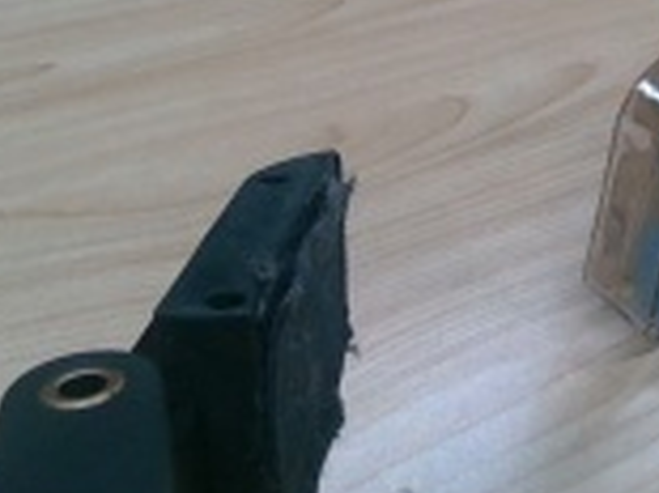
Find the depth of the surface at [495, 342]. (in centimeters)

I'd say 23.4 centimeters.

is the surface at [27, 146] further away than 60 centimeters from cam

nope

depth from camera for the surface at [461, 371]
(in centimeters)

It's about 22.9 centimeters away.

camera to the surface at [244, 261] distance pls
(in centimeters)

Roughly 8.2 centimeters.

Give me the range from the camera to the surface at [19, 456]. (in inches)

Looks like 2.6 inches.

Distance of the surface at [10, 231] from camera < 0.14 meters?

nope

